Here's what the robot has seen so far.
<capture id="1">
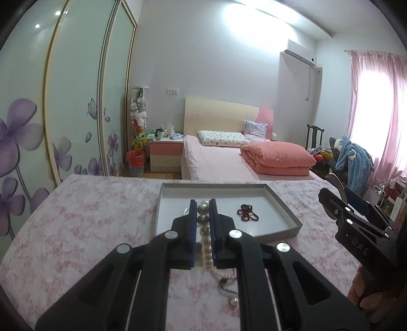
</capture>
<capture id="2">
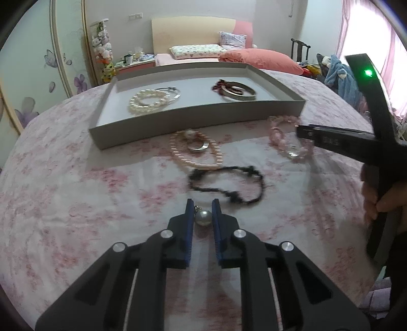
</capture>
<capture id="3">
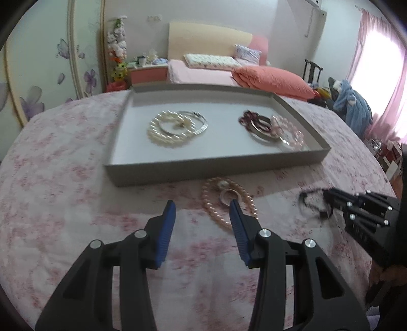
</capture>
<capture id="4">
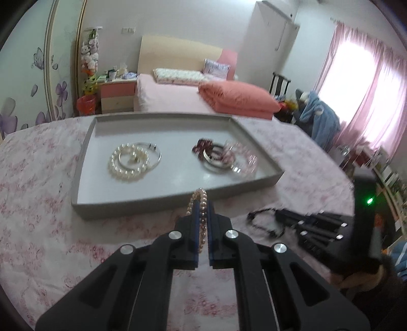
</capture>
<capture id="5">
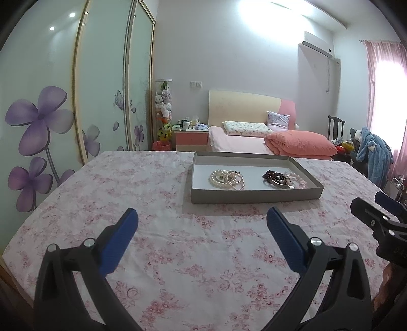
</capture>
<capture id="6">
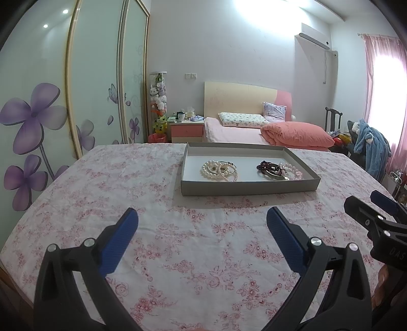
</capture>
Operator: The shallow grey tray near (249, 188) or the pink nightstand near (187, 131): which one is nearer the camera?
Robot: The shallow grey tray is the nearer one.
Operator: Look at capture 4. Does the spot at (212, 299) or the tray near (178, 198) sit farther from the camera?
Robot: It would be the tray near (178, 198).
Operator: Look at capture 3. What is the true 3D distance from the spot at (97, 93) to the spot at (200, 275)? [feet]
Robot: About 6.8 ft apart.
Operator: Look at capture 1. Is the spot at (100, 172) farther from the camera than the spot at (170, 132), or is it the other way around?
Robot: The spot at (170, 132) is deeper.
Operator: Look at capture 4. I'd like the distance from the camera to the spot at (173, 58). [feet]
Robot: It's roughly 5.7 ft from the lens.
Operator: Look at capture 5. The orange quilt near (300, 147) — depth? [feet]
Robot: It's 4.0 ft away.
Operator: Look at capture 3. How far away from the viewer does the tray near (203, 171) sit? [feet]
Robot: About 0.5 ft.
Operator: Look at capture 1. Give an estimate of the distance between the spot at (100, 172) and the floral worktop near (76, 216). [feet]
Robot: Straight line: 4.4 ft.
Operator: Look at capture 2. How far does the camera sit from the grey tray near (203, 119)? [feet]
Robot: 0.6 ft or so.
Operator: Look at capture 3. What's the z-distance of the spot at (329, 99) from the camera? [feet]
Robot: The camera is 4.9 ft from the spot at (329, 99).
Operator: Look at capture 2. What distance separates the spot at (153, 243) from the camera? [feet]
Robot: Depth: 0.2 ft.
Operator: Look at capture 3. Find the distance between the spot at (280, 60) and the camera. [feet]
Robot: Somewhere near 6.6 ft.
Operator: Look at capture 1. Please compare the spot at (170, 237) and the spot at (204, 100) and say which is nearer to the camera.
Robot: The spot at (170, 237) is nearer.
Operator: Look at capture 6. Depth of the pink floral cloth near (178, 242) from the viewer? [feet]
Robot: 0.7 ft or so.
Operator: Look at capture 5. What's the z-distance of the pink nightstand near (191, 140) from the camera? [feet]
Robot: Maybe 7.0 ft.
